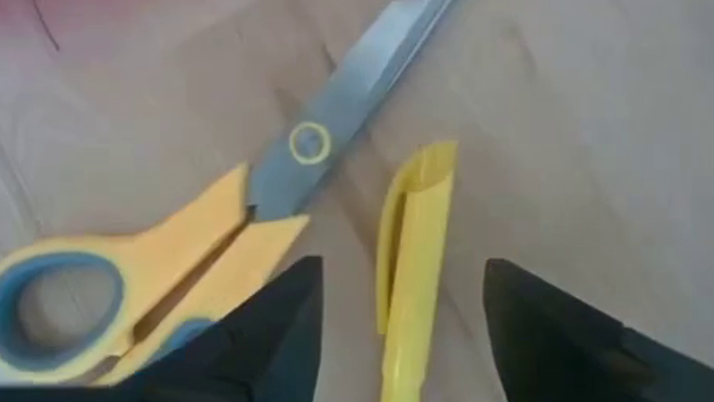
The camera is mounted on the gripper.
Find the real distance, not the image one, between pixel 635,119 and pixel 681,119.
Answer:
1.1 cm.
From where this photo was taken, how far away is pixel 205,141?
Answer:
13.9 cm.
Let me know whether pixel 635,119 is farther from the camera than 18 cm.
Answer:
No.
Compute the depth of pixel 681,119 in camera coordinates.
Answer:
12.7 cm.
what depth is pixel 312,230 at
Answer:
13.6 cm.
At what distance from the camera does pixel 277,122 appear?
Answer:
13.7 cm.
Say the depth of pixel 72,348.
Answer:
14.1 cm.
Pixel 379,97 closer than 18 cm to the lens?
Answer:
Yes.
